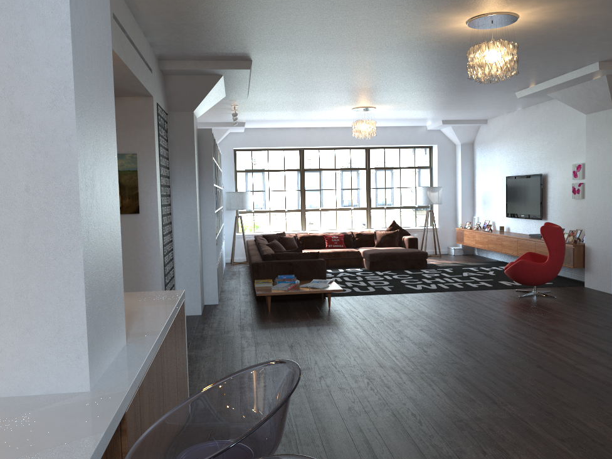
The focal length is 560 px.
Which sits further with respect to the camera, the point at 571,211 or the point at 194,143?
the point at 571,211

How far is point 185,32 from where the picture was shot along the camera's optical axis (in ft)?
16.7

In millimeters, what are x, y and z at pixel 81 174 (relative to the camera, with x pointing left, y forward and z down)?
(731, 1810, -178)

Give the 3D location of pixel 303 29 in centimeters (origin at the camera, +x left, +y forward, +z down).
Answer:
(3, 508, -183)

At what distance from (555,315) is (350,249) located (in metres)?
5.34

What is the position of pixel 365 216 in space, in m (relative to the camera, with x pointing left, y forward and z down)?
(-1.41, 13.22, -0.31)

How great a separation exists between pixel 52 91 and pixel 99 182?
1.29ft

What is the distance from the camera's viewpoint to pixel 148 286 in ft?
18.6

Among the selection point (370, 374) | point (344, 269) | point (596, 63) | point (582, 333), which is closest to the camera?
point (370, 374)

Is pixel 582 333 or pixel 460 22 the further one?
pixel 582 333

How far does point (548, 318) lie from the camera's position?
6361mm

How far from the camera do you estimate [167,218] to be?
630 cm

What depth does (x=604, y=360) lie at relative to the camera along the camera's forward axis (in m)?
4.77

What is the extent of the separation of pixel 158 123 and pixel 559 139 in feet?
22.3

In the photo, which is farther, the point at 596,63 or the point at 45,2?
the point at 596,63

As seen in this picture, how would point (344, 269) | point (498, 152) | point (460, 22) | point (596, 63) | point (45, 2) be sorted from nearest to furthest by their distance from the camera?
1. point (45, 2)
2. point (460, 22)
3. point (596, 63)
4. point (344, 269)
5. point (498, 152)

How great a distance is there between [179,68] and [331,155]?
717 centimetres

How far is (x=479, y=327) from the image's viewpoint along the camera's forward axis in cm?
604

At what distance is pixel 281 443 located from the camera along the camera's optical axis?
3.33 metres

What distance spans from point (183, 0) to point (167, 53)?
64.2 inches

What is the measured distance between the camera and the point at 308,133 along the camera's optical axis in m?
12.6

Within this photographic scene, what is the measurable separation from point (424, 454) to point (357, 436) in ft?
1.44

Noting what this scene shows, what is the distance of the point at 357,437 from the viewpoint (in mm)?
3379
